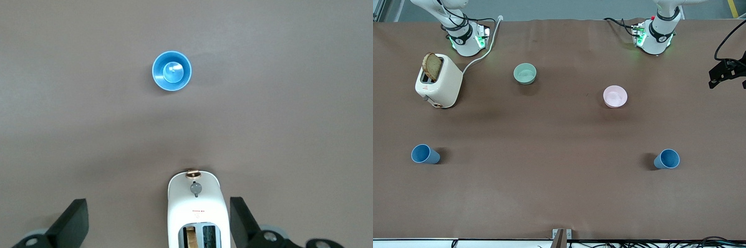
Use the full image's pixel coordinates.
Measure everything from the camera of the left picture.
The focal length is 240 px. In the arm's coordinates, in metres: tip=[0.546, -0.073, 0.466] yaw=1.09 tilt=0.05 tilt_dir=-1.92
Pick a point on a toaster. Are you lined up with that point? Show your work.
Toaster: at (198, 213)
Spot straight below the gripper: (178, 115)
Offset right in the picture ≈ 0.044 m
Offset up in the picture ≈ -0.186 m
Picture right, in the arm's axes = (cos(yaw), sin(yaw)) = (cos(1.09), sin(1.09)) = (0.462, 0.887)
Picture up, in the arm's axes = (-sin(yaw), cos(yaw)) = (-0.887, 0.462)
Move = offset right · picture right + offset up · picture up = 0.044 · (0.462, 0.887) + (-0.186) · (-0.887, 0.462) = (0.185, -0.047) m
Goal = tip + move = (0.546, -0.073) + (0.185, -0.047) = (0.731, -0.120) m
Distance to move = √(0.185² + (-0.047)²) = 0.191 m
Lined up (within 0.02 m)? 0.191 ≥ 0.02, so no
